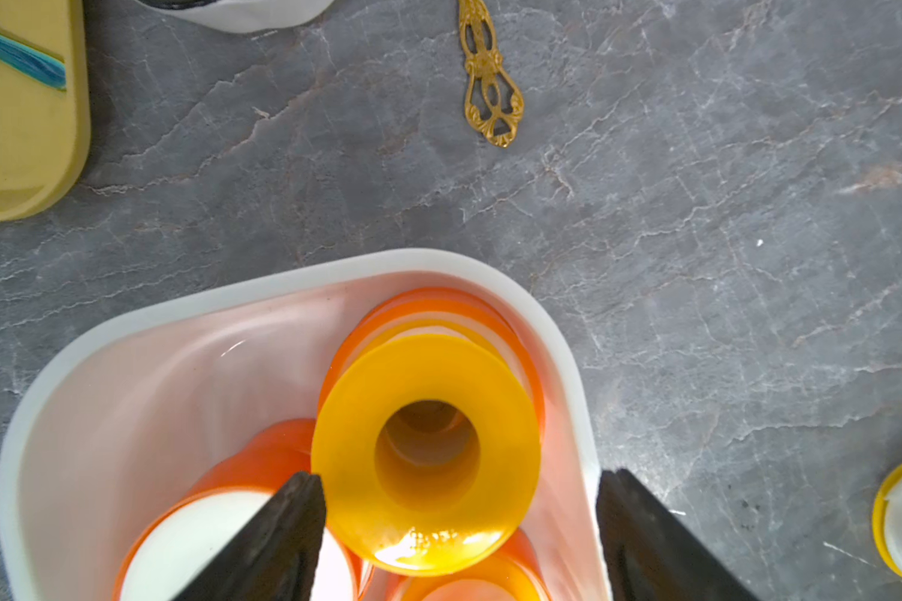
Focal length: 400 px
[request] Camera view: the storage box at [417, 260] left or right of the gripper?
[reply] Left.
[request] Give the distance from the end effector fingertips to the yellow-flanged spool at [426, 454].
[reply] 2.2 cm.
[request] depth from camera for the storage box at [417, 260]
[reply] 11.3 cm.
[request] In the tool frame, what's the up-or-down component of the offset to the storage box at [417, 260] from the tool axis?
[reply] Up: 3.6 cm.
